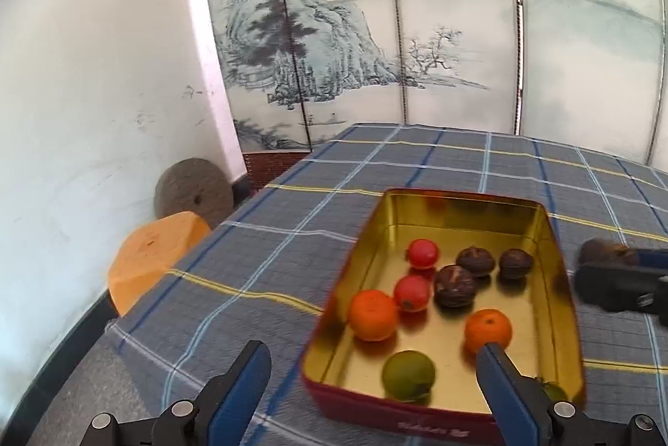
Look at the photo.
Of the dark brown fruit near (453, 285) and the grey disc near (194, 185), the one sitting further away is the grey disc.
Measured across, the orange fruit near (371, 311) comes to 3.8 centimetres.
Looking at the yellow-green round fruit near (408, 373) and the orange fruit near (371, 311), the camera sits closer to the yellow-green round fruit.
